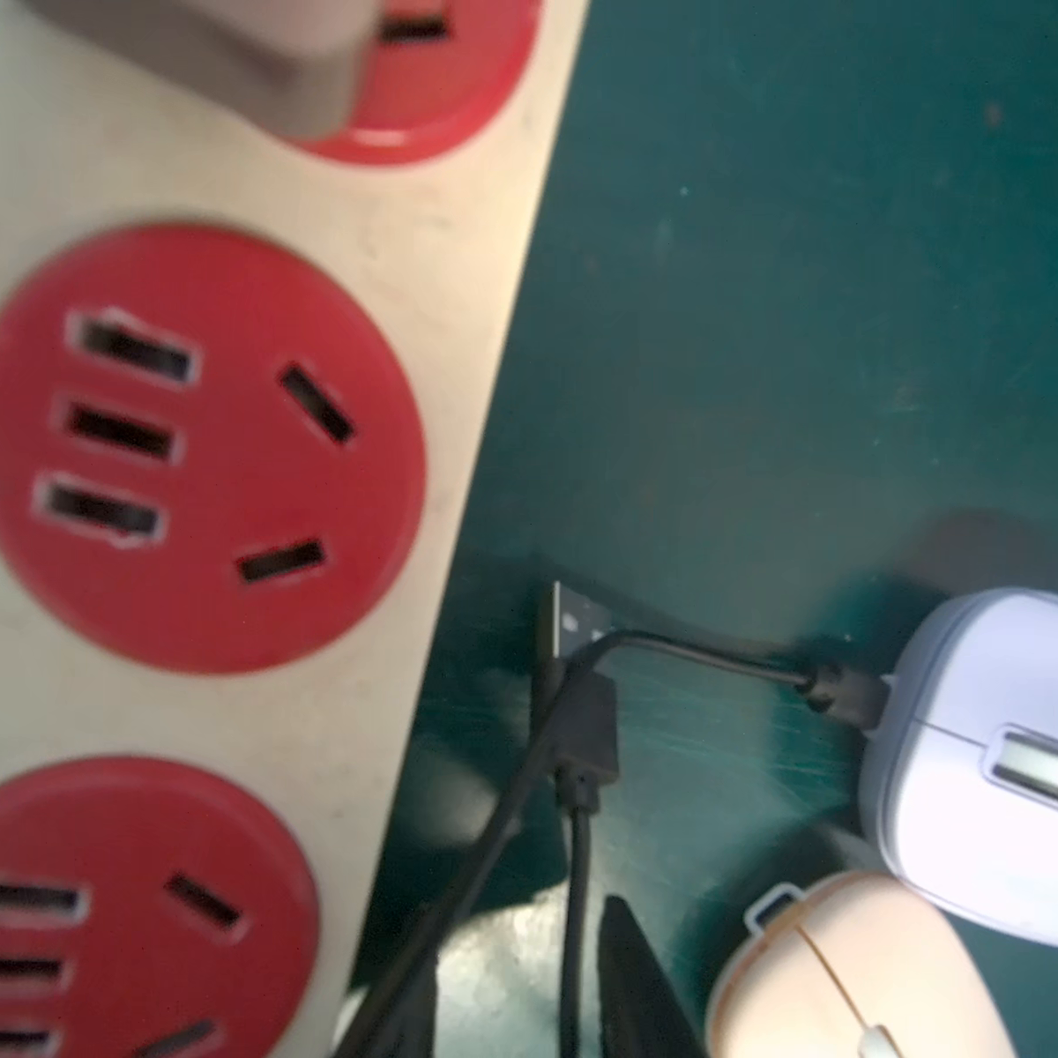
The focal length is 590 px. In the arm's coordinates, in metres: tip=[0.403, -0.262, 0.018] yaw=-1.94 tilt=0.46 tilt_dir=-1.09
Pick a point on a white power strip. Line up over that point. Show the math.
White power strip: pixel (88, 148)
Where the gripper would land: (506, 892)
Offset right in the picture ≈ -0.044 m
Offset up in the picture ≈ 0.089 m
Picture right, in the arm's axes = (cos(yaw), sin(yaw)) = (cos(-1.94), sin(-1.94)) = (-0.361, -0.933)
Picture up, in the arm's axes = (-sin(yaw), cos(yaw)) = (0.933, -0.361)
Move = offset right × picture right + offset up × picture up = -0.044 × (-0.361, -0.933) + 0.089 × (0.933, -0.361) = (0.099, 0.009) m
Goal = tip + move = (0.403, -0.262) + (0.099, 0.009) = (0.502, -0.253) m
Distance to move = √(0.099² + 0.009²) = 0.099 m
Lined up to begin with (within 0.02 m)? 0.099 ≥ 0.02, so no
